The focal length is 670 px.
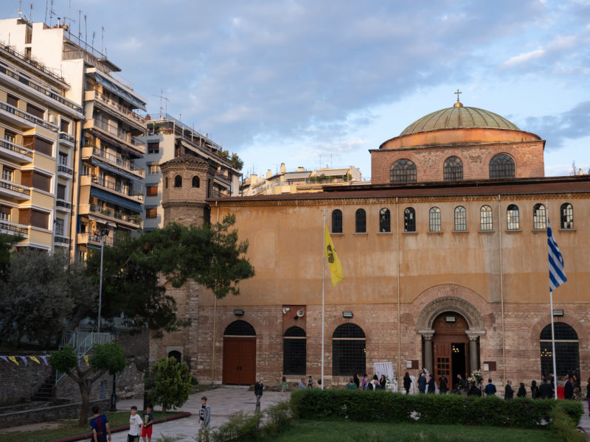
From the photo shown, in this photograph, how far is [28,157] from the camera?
43326 mm

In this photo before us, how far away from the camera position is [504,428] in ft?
67.2

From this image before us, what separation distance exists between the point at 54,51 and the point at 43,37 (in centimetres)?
169

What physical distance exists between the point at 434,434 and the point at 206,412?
6107mm

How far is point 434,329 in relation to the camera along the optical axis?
35655 mm

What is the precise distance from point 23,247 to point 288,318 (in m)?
17.9

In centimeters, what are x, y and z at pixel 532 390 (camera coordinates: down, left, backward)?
(717, -1005, -2842)

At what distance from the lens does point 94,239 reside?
1974 inches

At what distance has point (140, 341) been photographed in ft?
133

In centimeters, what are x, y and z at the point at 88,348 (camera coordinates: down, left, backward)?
(554, 897, -2927)

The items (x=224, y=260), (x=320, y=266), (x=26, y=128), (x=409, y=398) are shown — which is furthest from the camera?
(x=26, y=128)

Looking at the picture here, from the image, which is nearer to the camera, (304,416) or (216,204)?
(304,416)

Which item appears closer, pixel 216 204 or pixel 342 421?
pixel 342 421

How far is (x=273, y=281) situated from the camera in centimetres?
3766

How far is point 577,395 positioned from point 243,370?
17.2 meters

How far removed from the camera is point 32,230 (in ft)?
141

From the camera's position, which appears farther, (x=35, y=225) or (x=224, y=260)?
(x=35, y=225)

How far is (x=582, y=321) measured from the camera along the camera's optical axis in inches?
1336

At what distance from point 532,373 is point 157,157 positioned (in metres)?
41.6

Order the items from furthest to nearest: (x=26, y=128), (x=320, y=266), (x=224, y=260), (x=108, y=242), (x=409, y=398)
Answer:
(x=108, y=242)
(x=26, y=128)
(x=320, y=266)
(x=224, y=260)
(x=409, y=398)

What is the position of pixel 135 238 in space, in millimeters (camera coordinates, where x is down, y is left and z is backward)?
(815, 7511, -31643)

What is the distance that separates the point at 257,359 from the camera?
1452 inches

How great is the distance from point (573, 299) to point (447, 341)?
673 cm
